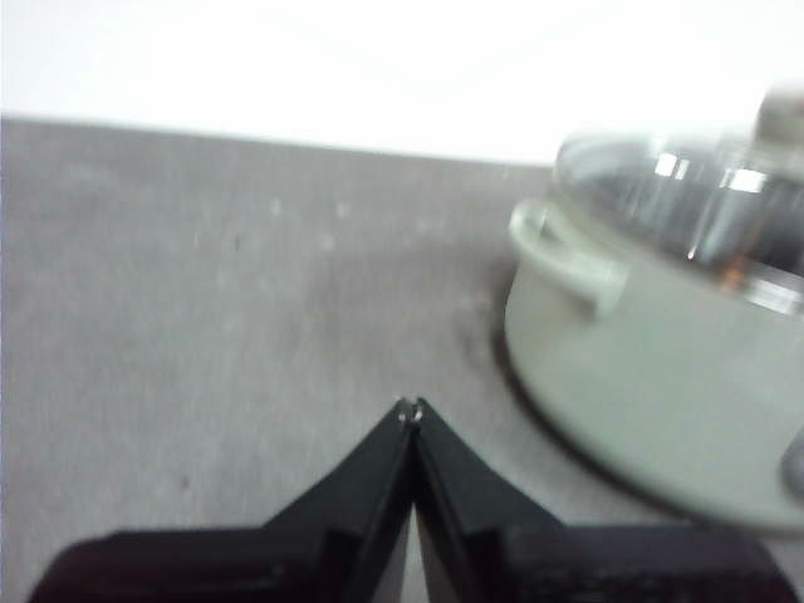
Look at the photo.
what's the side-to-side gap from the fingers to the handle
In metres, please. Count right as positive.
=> +0.081
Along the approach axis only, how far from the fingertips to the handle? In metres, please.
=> 0.170
